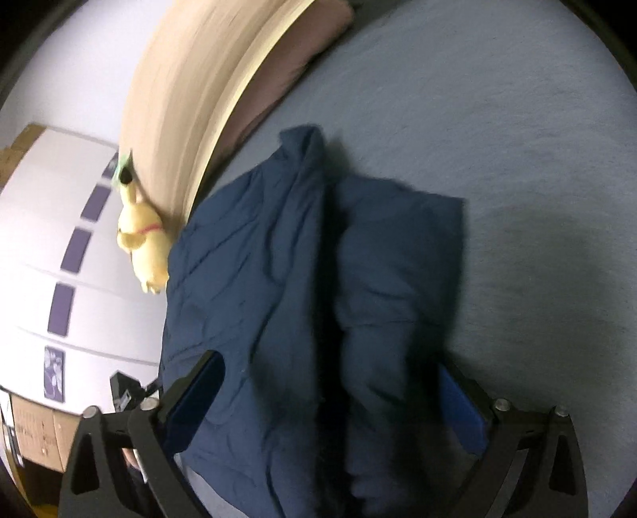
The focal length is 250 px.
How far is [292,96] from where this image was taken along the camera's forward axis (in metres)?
0.368

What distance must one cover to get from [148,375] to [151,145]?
1.227 metres

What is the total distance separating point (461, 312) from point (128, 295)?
1.584 metres

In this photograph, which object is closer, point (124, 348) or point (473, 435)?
point (473, 435)

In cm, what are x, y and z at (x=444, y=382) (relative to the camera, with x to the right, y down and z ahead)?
(5.1, 4.2, 8.6)

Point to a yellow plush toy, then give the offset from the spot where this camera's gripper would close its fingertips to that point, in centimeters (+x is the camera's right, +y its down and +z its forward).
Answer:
(145,247), offset (-46.0, -12.1, 38.2)

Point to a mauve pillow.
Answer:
[303, 52]

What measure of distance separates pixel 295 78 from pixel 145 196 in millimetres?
520

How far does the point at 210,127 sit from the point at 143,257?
36.3 centimetres

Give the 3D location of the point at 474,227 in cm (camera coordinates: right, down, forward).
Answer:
(7.4, -2.6, 10.1)

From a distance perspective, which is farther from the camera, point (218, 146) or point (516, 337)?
point (218, 146)

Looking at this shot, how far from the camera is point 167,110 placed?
0.326 meters

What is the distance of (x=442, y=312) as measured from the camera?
101mm

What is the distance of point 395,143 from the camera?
0.497 feet

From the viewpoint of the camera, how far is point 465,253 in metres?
0.102

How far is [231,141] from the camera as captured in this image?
44.5cm

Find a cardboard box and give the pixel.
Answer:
[36,434]

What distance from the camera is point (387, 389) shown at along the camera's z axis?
9.4 centimetres

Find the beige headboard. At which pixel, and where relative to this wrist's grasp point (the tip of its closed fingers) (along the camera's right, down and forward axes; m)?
(191, 100), offset (-0.247, -0.376, 0.188)

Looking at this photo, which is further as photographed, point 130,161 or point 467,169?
point 130,161

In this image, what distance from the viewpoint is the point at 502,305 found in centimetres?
8.3
